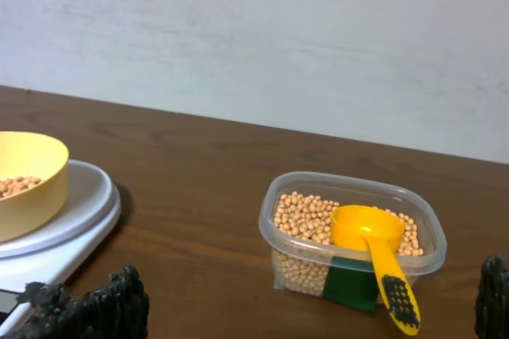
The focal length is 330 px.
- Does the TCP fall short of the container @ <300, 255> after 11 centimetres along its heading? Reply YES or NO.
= YES.
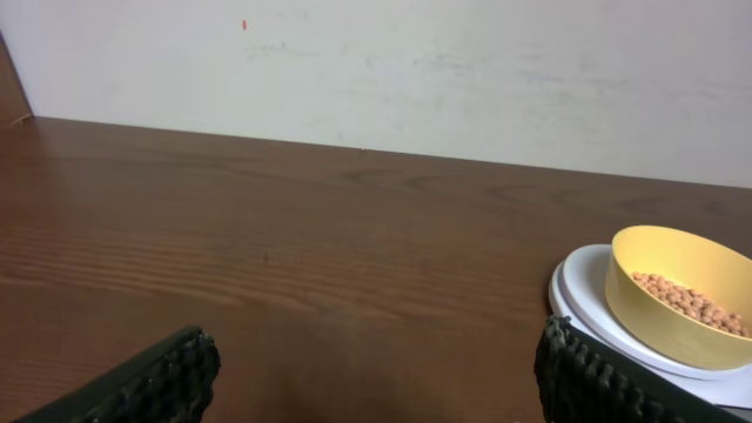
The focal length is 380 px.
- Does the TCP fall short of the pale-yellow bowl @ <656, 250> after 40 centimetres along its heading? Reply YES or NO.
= NO.
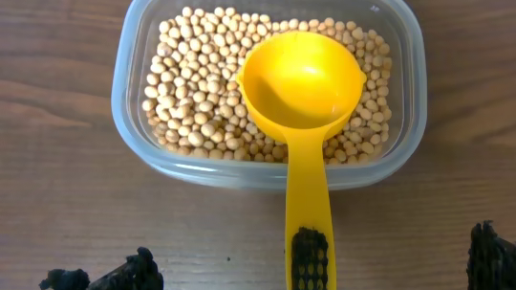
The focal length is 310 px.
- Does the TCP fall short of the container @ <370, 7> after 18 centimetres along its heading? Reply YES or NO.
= NO.
